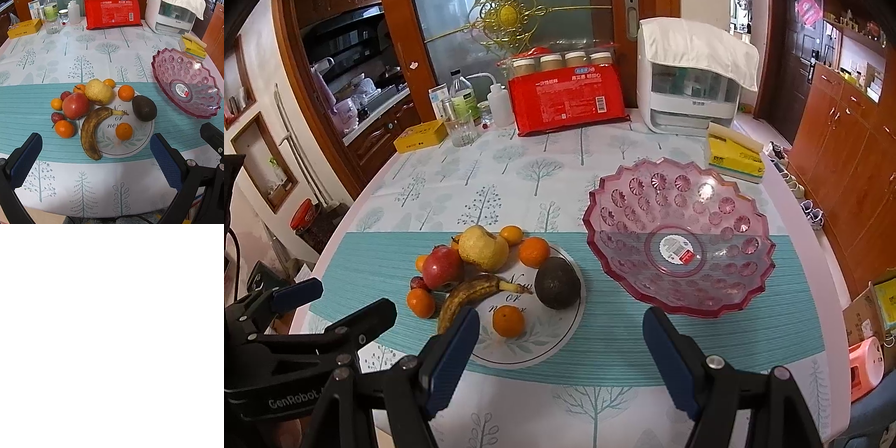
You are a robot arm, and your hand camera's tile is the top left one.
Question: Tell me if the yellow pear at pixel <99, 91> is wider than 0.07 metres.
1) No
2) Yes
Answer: 1

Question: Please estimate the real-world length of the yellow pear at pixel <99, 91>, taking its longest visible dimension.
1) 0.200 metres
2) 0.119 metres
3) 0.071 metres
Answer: 3

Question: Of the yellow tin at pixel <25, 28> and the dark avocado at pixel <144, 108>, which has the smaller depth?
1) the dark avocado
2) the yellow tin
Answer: 1

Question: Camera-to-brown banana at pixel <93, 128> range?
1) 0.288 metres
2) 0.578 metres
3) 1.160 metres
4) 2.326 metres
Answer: 1

